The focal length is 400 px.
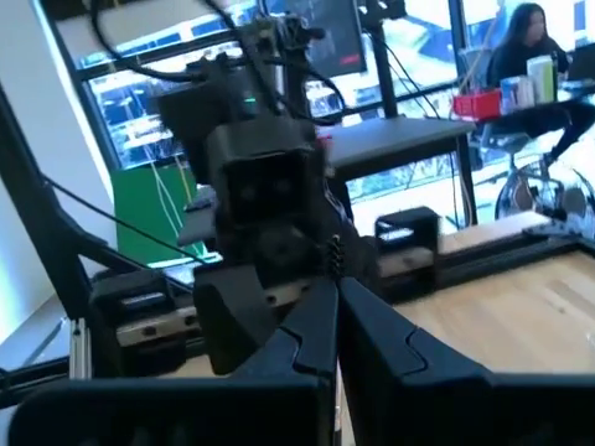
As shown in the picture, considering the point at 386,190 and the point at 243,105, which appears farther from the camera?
the point at 386,190

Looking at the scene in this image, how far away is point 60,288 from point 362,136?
89.0cm

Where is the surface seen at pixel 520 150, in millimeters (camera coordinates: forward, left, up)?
(2996, -1668, 543)

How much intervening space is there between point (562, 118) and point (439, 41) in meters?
1.199

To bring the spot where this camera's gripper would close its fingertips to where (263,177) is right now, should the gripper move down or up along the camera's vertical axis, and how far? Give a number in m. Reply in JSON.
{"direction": "up", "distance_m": 0.042}

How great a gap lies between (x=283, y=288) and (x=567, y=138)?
336.0 cm

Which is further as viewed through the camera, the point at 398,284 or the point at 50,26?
the point at 50,26

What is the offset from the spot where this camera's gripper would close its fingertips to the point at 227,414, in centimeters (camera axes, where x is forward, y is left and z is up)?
(-7.4, 1.8, 0.2)

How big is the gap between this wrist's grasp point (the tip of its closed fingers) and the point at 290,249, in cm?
10.8

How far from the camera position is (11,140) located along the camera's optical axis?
47.8 centimetres

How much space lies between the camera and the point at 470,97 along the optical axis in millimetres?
2137

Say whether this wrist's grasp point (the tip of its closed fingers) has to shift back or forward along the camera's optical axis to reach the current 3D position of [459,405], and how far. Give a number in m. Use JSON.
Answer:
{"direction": "back", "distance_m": 0.066}

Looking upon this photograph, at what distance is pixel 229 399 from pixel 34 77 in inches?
135.73

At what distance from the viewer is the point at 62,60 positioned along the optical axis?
288.8cm

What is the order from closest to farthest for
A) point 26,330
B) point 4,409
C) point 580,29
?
point 4,409
point 26,330
point 580,29

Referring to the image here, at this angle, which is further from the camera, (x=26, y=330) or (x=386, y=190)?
(x=386, y=190)

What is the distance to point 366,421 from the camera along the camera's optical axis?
0.076m

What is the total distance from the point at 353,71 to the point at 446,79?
9.218ft

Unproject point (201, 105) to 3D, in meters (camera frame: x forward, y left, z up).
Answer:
(0.241, 0.057, 0.070)

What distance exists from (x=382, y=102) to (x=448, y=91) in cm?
232.1

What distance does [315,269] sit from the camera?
21.6cm

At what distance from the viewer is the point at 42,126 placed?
9.358 ft

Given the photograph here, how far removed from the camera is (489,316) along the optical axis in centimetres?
51.3

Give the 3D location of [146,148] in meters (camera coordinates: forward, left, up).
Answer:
(3.251, 1.206, 0.601)

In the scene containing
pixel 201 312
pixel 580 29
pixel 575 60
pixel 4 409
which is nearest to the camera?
pixel 201 312

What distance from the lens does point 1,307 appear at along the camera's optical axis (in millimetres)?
2759

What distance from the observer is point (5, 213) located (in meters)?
2.774
